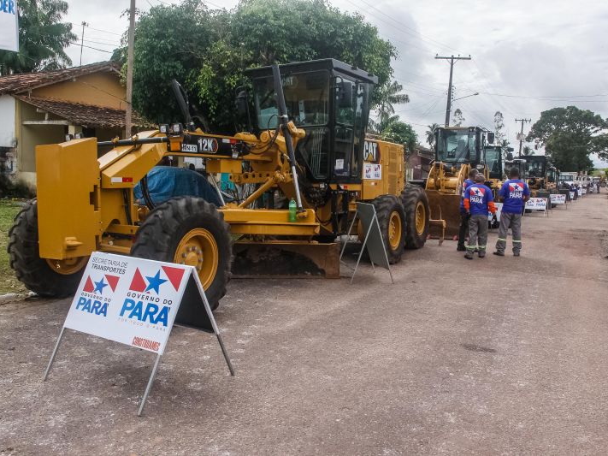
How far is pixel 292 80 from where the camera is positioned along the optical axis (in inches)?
370

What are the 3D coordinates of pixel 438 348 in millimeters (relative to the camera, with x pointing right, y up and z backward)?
(1311, -1178, -5889)

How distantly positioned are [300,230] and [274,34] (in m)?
7.40

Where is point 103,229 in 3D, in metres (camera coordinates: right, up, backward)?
(-2.12, -0.02, -6.35)

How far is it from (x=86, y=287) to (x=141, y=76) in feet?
38.8

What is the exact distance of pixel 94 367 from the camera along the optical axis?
16.5ft

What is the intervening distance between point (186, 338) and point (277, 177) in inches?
138

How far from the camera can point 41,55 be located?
3538cm

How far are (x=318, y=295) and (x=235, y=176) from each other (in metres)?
2.18

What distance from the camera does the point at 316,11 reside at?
48.5ft

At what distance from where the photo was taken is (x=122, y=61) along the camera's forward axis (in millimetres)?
19766

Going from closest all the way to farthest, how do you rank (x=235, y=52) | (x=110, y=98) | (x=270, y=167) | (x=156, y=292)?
(x=156, y=292), (x=270, y=167), (x=235, y=52), (x=110, y=98)

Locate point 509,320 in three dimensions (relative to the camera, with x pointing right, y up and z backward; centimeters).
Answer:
(241, -109, -710)

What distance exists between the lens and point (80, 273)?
23.6ft

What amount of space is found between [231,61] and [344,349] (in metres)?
10.4

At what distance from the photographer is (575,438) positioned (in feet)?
13.2

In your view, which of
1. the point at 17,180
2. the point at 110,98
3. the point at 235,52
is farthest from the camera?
the point at 110,98

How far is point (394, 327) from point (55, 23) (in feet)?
120

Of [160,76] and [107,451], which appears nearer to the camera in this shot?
[107,451]

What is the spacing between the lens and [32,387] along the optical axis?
4562mm

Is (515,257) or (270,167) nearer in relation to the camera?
(270,167)

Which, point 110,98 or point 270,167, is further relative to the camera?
point 110,98

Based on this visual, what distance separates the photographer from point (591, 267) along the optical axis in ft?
37.3
